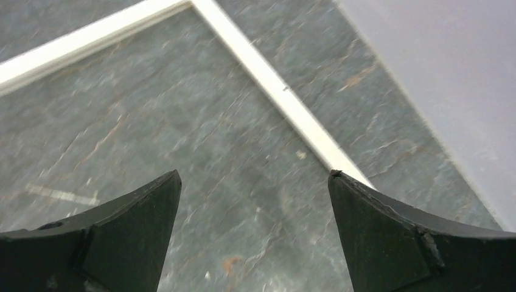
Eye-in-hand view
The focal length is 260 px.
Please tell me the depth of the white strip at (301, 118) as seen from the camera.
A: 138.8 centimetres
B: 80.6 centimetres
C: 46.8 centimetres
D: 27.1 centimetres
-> D
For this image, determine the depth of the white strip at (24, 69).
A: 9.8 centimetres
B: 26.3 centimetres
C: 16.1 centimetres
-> B
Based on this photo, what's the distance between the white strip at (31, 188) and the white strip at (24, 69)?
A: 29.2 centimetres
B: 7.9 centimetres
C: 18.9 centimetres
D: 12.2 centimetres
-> D
